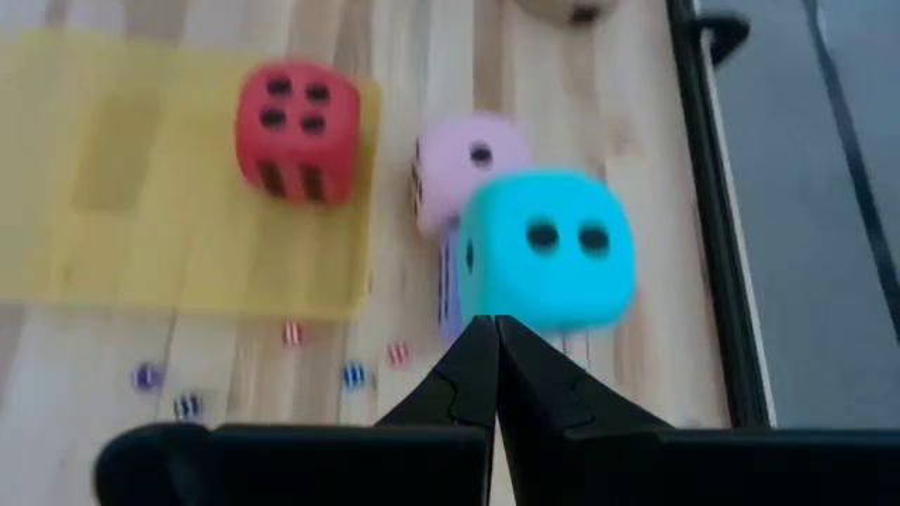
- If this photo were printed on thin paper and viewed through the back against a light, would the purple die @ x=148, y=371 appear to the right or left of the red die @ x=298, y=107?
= right
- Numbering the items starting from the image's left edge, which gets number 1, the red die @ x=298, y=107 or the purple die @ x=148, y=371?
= the purple die
